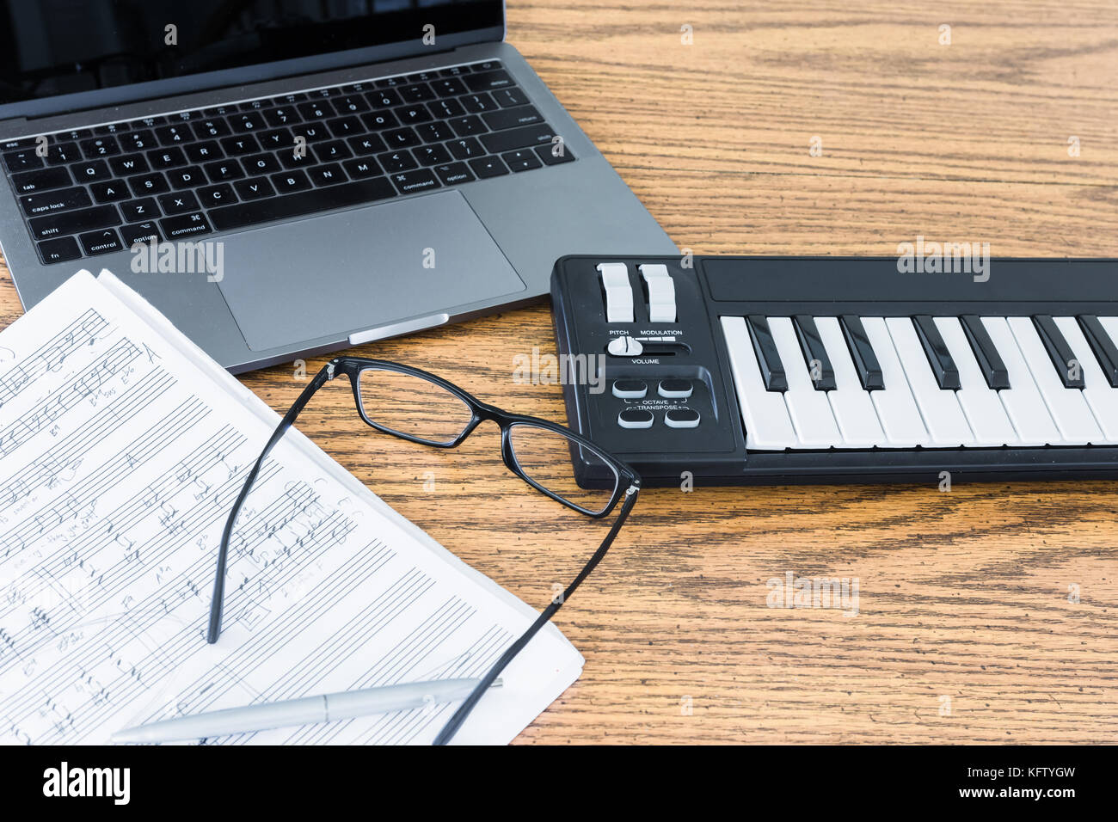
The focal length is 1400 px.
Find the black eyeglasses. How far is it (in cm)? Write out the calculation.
Position in the image: (451, 427)
Edges: (279, 424), (632, 505)
Size in pixels = √((632 − 279)² + (505 − 424)²) = 362 px
True size ≈ 15.5 cm
Depth = focal length × true size / size in pixels = 1400 × 15.5 / 362 = 59.9 cm
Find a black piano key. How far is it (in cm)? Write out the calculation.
Position in the image: (767, 353)
Edges: (752, 315), (779, 390)
Size in pixels = √((779 − 752)² + (390 − 315)²) = 80 px
True size ≈ 3.5 cm
Depth = focal length × true size / size in pixels = 1400 × 3.5 / 80 = 61.2 cm
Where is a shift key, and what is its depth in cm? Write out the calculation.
Position in the image: (74, 222)
Edges: (32, 230), (119, 215)
Size in pixels = √((119 − 32)² + (230 − 215)²) = 88 px
True size ≈ 4.1 cm
Depth = focal length × true size / size in pixels = 1400 × 4.1 / 88 = 65.2 cm
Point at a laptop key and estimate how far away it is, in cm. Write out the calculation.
Position in the image: (301, 203)
Edges: (211, 218), (390, 185)
Size in pixels = √((390 − 211)² + (218 − 185)²) = 182 px
True size ≈ 8.8 cm
Depth = focal length × true size / size in pixels = 1400 × 8.8 / 182 = 67.7 cm
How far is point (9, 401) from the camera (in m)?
0.58
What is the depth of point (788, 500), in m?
0.60
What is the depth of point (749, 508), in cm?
59.2
